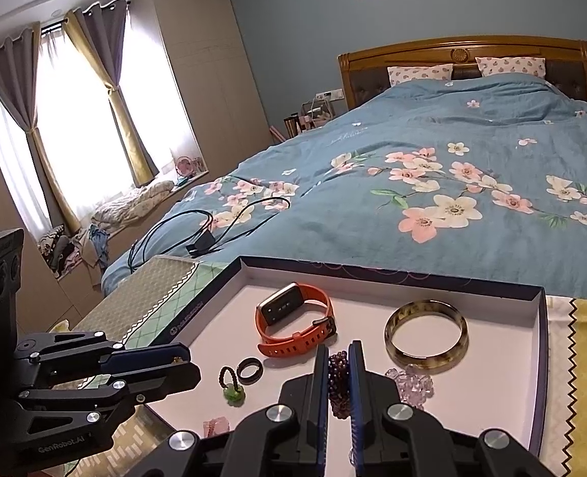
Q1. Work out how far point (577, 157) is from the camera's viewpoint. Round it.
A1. 59 centimetres.

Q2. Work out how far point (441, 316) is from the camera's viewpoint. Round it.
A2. 22 centimetres.

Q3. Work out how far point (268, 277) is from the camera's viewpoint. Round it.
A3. 33 centimetres.

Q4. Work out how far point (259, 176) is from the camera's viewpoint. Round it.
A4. 115 centimetres.

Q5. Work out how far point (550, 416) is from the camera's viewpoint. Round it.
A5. 12 centimetres.

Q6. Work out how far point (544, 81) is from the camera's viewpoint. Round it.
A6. 116 centimetres.

